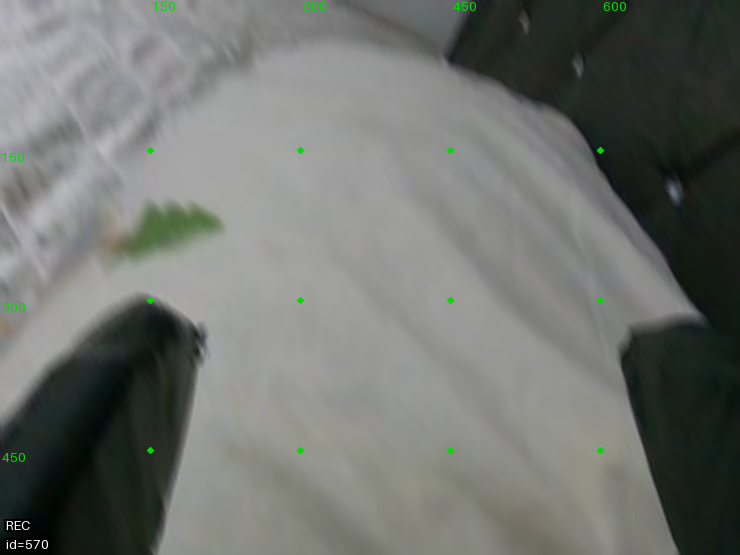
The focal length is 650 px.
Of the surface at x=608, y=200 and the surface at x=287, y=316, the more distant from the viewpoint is the surface at x=608, y=200.
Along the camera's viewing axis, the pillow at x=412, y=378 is 18.7 centimetres out.
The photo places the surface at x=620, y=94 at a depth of 56.4 centimetres.
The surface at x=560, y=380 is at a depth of 19.6 centimetres.
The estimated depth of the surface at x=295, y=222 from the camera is 23.9 centimetres.
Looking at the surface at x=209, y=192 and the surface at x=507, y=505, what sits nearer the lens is the surface at x=507, y=505.
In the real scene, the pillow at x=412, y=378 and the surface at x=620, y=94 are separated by 46.3 centimetres, point to point.
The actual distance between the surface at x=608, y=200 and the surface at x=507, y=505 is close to 22.7 centimetres.
